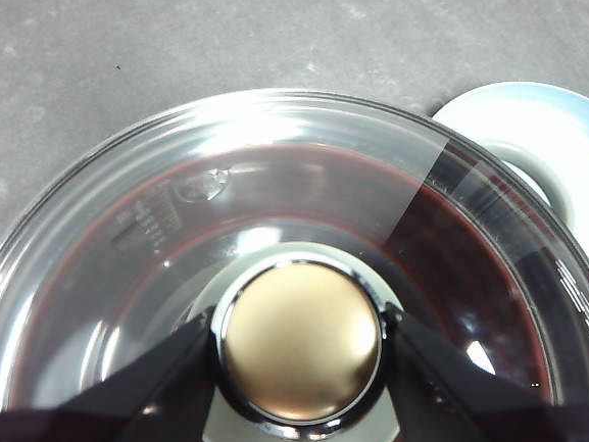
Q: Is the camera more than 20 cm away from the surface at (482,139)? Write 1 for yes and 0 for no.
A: 1
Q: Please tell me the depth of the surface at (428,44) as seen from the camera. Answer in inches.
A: about 16.5 in
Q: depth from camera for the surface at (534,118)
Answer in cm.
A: about 38.8 cm
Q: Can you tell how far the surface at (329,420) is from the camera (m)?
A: about 0.106 m
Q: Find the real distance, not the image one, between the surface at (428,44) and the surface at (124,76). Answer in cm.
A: about 26.5 cm
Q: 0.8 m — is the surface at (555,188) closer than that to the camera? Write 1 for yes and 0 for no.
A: 1
